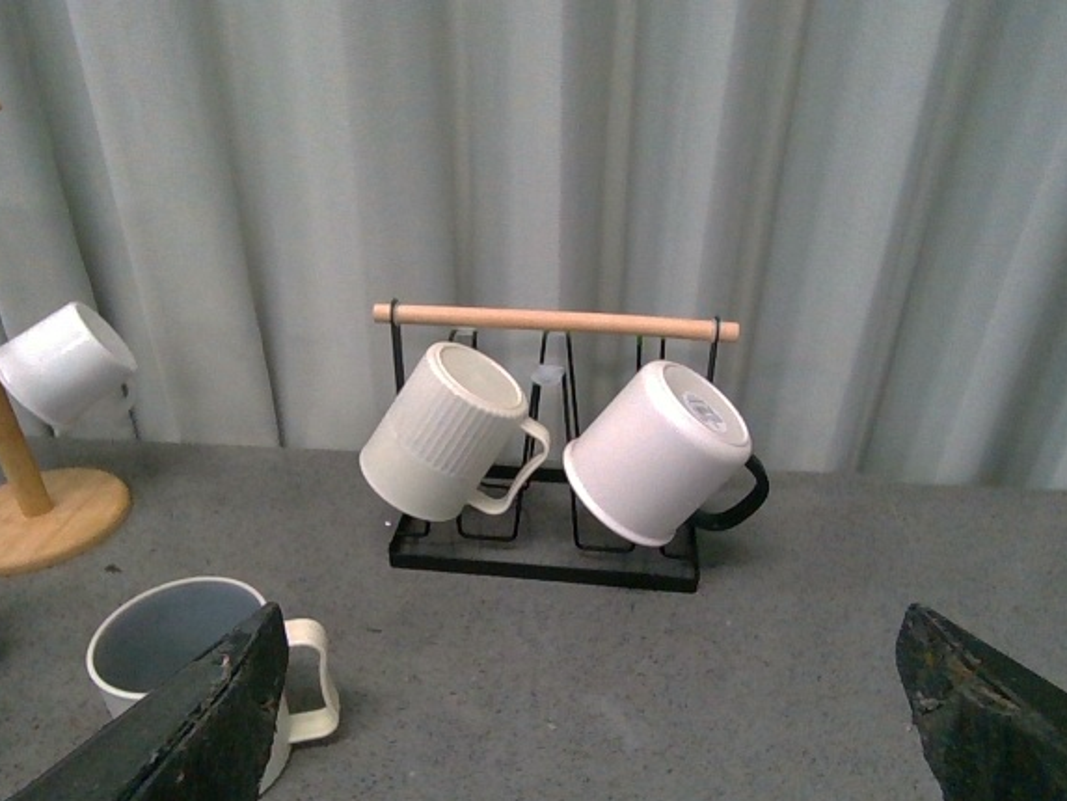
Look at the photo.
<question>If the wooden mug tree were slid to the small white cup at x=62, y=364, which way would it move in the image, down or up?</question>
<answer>up</answer>
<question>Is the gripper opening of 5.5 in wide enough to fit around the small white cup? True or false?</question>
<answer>true</answer>
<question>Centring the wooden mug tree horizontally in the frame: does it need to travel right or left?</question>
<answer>right</answer>
